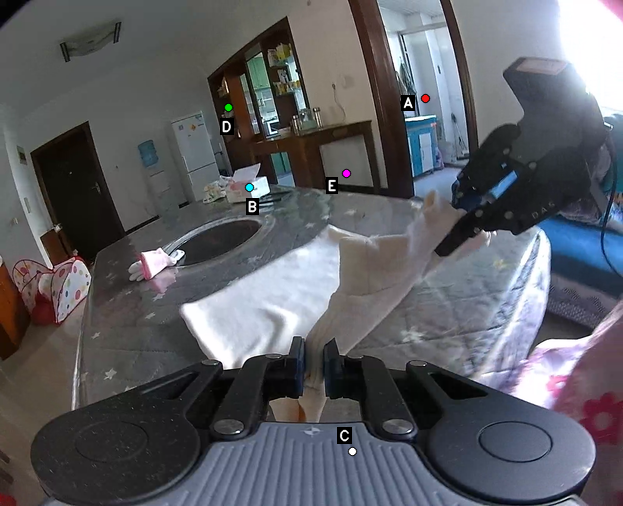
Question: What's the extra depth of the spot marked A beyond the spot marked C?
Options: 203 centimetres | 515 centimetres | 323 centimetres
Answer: 323 centimetres

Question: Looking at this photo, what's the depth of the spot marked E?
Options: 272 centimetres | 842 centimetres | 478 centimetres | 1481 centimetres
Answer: 272 centimetres

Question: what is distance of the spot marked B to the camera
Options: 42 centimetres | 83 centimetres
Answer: 83 centimetres

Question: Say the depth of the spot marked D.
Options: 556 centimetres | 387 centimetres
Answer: 387 centimetres

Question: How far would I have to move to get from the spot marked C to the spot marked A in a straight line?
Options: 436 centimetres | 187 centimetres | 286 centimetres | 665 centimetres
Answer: 436 centimetres

